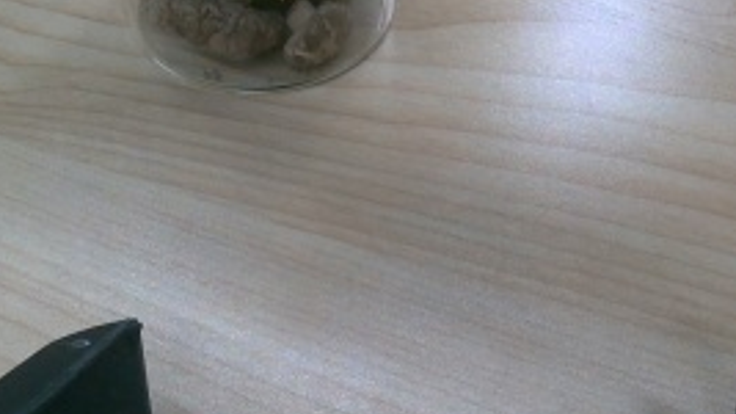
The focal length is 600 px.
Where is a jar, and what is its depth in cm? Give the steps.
Location: (246, 31)
Endpoints: (139, 30), (384, 30)
Size in pixels = 384 - 139 = 245 px
Physical size ≈ 5.4 cm
Depth = focal length * physical size / size in pixels = 600 * 5.4 / 245 = 13.2 cm
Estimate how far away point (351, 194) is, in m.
0.12
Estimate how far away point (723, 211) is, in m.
0.12
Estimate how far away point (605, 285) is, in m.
0.11
